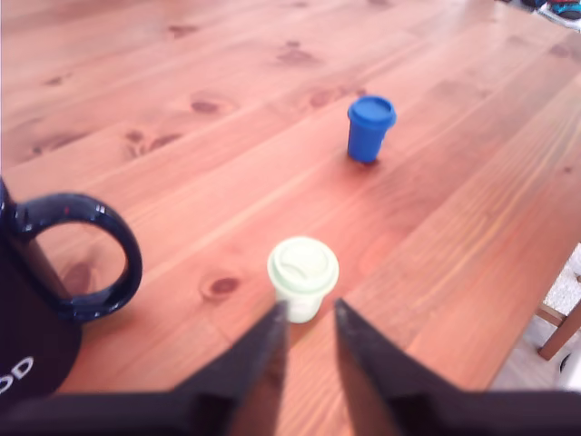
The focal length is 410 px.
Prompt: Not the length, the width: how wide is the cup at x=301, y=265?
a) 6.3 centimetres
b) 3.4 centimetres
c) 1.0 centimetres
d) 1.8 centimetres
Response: b

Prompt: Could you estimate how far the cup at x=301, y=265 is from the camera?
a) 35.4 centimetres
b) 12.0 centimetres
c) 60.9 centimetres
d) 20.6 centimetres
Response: d

